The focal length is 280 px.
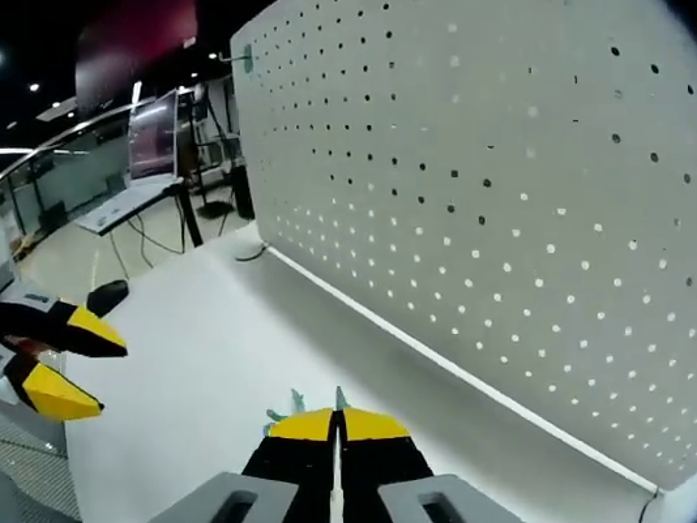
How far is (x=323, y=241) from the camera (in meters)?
0.33

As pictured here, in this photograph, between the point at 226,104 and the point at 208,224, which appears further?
the point at 226,104

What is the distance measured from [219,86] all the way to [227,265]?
560.0 centimetres

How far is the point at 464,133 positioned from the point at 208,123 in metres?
4.87

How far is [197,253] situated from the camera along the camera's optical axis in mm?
476

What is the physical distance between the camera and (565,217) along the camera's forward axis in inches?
4.80

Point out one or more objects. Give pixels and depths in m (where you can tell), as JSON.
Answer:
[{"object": "held hook", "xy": [337, 399]}, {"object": "pegboard", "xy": [542, 193], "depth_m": 0.129}]

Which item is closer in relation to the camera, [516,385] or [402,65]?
[402,65]

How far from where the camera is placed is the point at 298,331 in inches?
11.70

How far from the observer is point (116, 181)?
12.658 feet

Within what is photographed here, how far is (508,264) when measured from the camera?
0.17 metres

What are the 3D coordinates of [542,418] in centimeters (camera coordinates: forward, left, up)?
(17.0, -17.5, -13.4)

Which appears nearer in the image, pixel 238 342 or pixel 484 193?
pixel 484 193

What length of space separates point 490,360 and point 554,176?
0.16 meters

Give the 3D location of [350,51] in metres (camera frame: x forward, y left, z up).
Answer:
(0.179, -0.004, 0.174)

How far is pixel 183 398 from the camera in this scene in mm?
214

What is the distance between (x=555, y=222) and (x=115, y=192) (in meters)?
6.19

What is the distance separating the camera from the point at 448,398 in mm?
215
